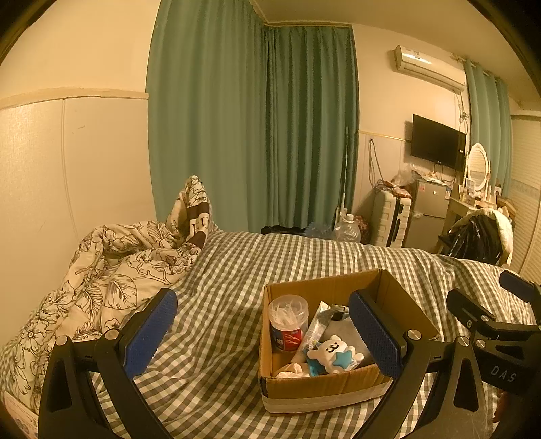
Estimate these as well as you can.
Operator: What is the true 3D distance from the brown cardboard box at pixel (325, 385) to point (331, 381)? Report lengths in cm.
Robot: 0.9
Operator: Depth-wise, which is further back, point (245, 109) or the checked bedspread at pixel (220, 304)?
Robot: point (245, 109)
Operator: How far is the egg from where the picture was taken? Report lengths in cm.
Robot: No egg visible.
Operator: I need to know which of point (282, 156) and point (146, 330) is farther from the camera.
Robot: point (282, 156)
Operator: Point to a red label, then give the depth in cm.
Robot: (292, 340), 29.1 cm
